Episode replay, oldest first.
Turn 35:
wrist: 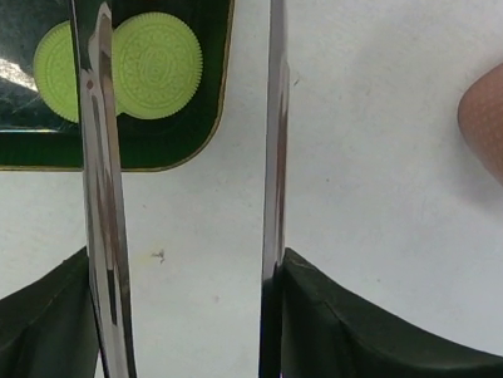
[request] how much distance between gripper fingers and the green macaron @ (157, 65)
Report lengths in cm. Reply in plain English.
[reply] The distance separating the green macaron @ (157, 65) from the fingertips is 9.4 centimeters.
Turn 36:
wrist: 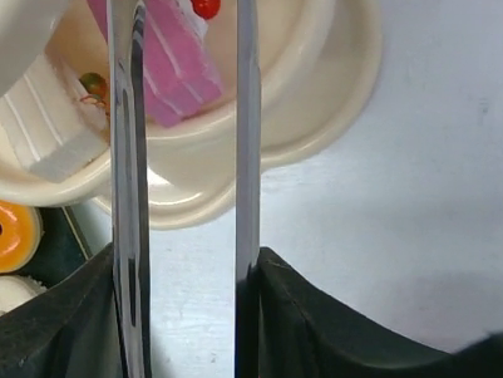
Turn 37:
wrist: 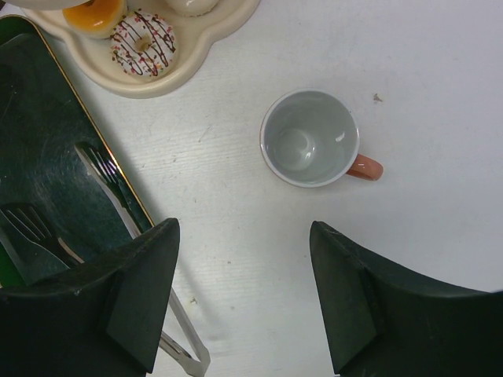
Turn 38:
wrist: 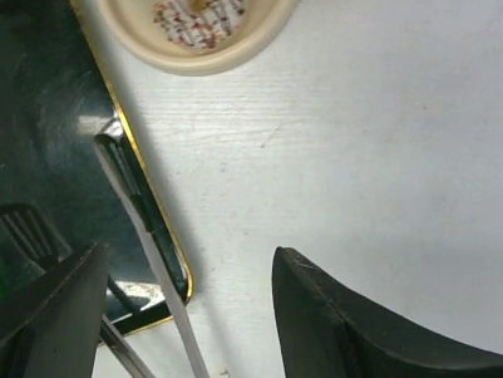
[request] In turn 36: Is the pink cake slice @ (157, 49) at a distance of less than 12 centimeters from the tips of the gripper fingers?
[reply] Yes
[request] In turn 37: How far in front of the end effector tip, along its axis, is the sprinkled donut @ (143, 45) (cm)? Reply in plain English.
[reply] Along where the gripper points, the separation between its tips and the sprinkled donut @ (143, 45) is 24.0 centimeters.
